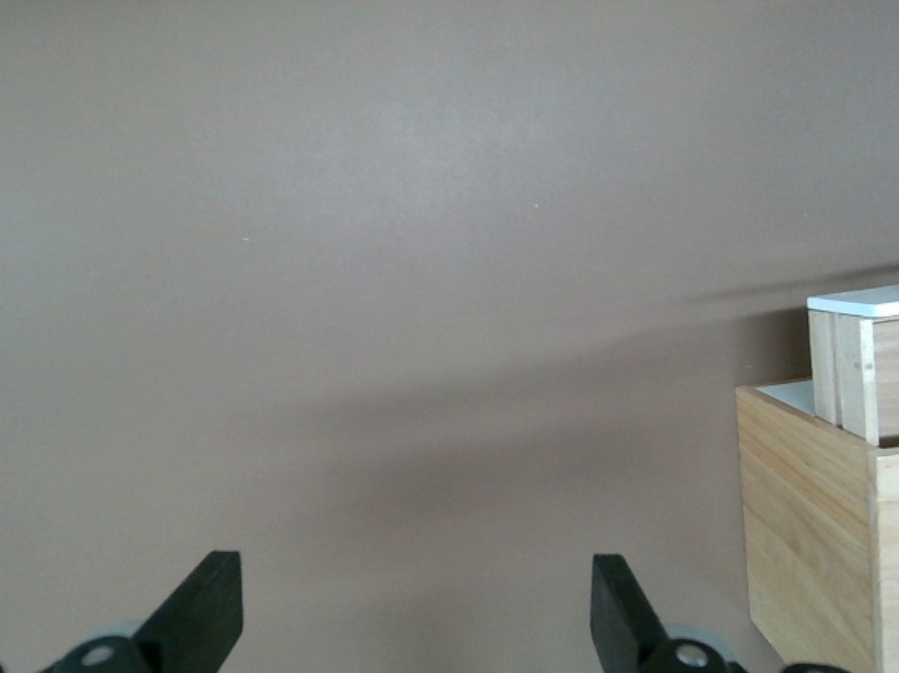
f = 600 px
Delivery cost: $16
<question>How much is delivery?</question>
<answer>$16</answer>
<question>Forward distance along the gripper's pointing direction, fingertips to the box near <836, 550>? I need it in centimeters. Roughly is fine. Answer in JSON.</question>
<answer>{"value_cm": 27}</answer>
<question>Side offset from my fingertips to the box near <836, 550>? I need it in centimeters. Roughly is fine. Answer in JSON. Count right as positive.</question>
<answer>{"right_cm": 29}</answer>
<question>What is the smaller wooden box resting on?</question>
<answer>The larger wooden box</answer>
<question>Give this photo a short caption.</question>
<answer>Open gripper near wooden boxes</answer>
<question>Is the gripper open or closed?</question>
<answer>Open</answer>
